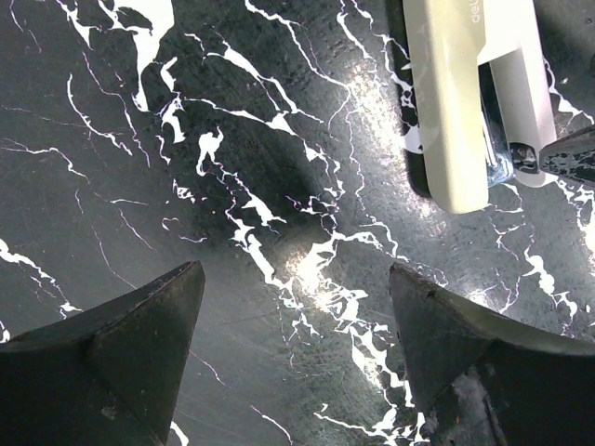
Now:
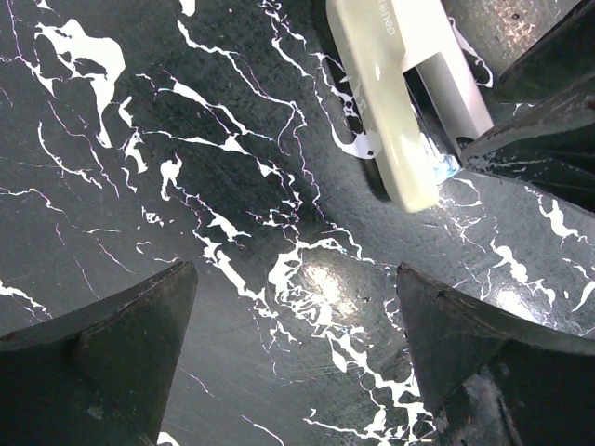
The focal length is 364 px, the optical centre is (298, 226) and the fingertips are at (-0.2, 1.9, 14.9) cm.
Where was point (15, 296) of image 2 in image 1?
[21, 264]
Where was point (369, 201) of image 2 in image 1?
[413, 197]
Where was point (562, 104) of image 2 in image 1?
out of view
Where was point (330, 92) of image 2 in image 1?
[390, 78]
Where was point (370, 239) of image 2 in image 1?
[407, 236]
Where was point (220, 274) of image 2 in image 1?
[249, 259]
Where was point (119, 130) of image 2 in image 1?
[159, 93]
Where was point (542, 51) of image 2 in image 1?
out of view
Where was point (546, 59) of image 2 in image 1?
out of view
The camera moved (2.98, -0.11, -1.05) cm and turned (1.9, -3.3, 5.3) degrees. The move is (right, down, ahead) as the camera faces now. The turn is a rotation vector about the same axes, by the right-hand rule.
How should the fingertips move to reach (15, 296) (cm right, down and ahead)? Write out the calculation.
Match in image 1: (21, 264)
Lens distortion: small
Without the rotation = (21, 264) rotated by (-1.9, 3.3, -5.3) degrees = (56, 298)
Parallax in x = 56 - 15 = 41 px
Pixels from centre = 56 - 298 = -242 px
Depth = (focal length * move right - pixels from centre * move ahead) / parallax = (364 * 2.98 - (-242) * (-1.05)) / 41 = (1084.72 - 254.1) / 41 = 830.62 / 41 = 20.3 cm
Right of the camera ~ -16.1 cm
Down from the camera ~ 4.0 cm
From the fingertips = (right, down, depth) - fingertips = (-16.1, 4.0, 20.3) - (-0.2, 1.9, 14.9) = (-15.9, 2.1, 5.4) cm
Between the fingers? no
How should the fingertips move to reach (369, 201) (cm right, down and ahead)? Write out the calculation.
Match in image 1: (413, 197)
Lens distortion: small
Without the rotation = (413, 197) rotated by (-1.9, 3.3, -5.3) degrees = (433, 197)
Parallax in x = 433 - 369 = 64 px
Pixels from centre = 433 - 298 = 135 px
Depth = (focal length * move right - pixels from centre * move ahead) / parallax = (364 * 2.98 - 135 * (-1.05)) / 64 = (1084.72 - (-141.75)) / 64 = 1226.47 / 64 = 19.2 cm
Right of the camera = (x - centre x) * depth / focal length = (369 - 298) * 19.2 / 364 = 3.7 cm
Down from the camera = (y - centre y) * depth / focal length = (201 - 226) * 19.2 / 364 = -1.3 cm
From the fingertips = (right, down, depth) - fingertips = (3.7, -1.3, 19.2) - (-0.2, 1.9, 14.9) = (3.9, -3.2, 4.3) cm
Between the fingers? no
